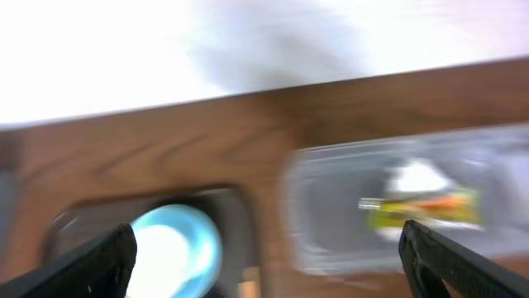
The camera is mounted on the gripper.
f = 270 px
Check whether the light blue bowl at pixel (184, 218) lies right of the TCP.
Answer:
Nope.
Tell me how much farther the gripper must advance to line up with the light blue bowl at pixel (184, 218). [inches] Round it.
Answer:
About 8 inches.
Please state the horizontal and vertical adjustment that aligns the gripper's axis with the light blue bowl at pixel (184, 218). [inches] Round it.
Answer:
Left 4 inches, down 6 inches.
